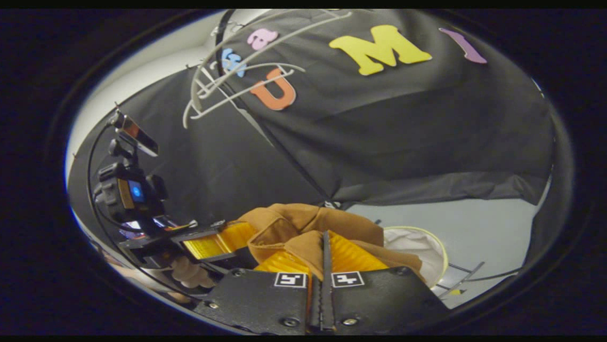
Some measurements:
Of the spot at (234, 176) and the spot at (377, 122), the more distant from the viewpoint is the spot at (234, 176).
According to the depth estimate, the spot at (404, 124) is 0.782 meters from the camera.
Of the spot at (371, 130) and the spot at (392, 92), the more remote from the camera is the spot at (371, 130).
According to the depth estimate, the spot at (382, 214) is 1.291 meters from the camera.
